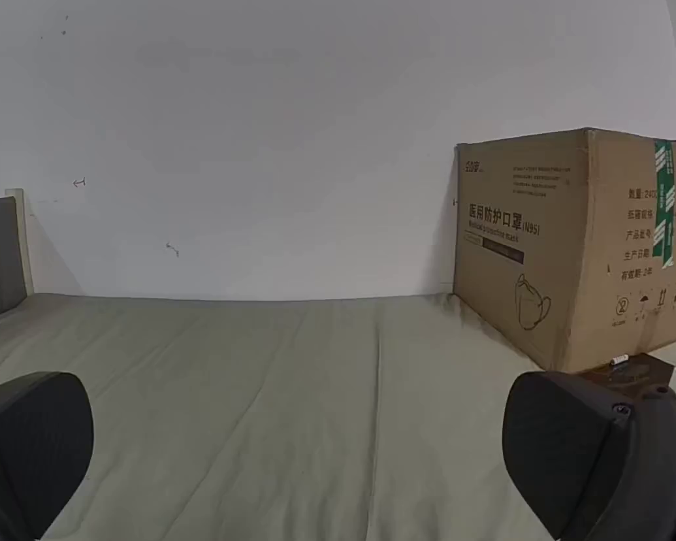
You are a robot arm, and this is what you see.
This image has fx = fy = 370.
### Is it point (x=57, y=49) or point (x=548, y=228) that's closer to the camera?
Point (x=548, y=228)

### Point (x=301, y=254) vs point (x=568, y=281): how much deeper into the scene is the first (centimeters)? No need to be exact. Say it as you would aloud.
Forty-nine centimetres

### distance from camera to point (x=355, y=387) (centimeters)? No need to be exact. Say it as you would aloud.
Sixty-nine centimetres

